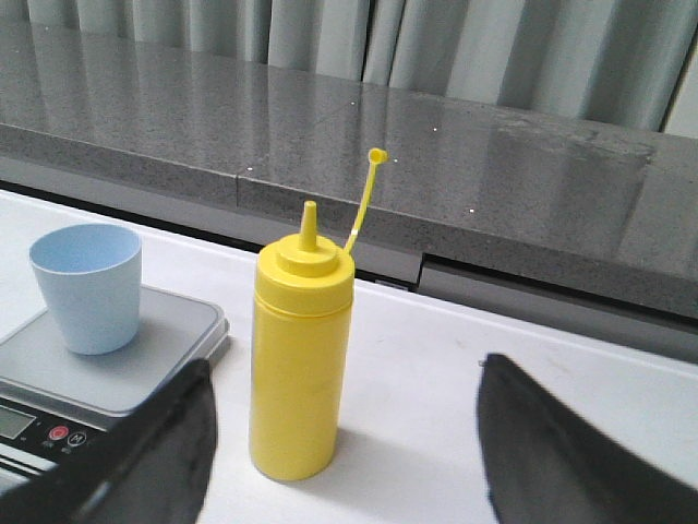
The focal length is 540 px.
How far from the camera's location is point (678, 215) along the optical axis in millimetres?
651

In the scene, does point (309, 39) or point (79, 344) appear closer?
point (79, 344)

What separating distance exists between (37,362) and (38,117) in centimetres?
44.5

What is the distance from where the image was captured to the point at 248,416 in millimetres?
427

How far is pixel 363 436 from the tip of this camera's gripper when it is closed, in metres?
0.33

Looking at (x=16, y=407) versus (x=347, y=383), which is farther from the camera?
(x=347, y=383)

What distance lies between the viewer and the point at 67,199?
28.46 inches

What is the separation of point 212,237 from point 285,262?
0.39 meters

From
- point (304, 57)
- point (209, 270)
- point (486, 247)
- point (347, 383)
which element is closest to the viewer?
point (347, 383)

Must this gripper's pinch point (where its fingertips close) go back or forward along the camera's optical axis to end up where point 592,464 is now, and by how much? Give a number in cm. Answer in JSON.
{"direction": "back", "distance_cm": 4.4}

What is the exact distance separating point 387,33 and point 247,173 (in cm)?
61.7

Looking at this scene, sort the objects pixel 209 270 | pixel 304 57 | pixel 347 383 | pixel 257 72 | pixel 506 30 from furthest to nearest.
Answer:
pixel 304 57 > pixel 257 72 > pixel 506 30 > pixel 209 270 > pixel 347 383

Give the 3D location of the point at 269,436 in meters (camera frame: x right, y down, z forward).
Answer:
(-0.051, 0.125, 0.362)

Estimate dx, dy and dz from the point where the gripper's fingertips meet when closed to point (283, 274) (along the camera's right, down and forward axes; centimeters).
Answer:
(-4.0, -1.7, 19.6)

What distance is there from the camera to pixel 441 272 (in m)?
0.60

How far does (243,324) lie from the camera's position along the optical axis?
1.737 feet

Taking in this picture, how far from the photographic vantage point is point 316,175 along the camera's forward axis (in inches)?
25.22

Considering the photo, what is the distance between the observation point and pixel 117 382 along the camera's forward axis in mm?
395

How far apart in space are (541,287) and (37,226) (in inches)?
23.57

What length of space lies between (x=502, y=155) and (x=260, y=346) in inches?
22.49

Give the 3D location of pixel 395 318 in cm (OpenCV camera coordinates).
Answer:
(5.2, 7.2, 56.6)

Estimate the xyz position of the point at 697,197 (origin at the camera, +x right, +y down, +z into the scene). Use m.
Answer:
(0.465, -0.069, 0.716)

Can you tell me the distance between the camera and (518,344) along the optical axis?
21.60 inches

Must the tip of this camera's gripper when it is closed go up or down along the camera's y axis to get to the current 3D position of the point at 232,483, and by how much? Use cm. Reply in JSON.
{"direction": "down", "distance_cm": 13.0}

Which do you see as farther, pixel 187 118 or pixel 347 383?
pixel 187 118

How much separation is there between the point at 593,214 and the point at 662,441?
0.862 ft

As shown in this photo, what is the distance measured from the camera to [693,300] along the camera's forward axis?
1.688ft
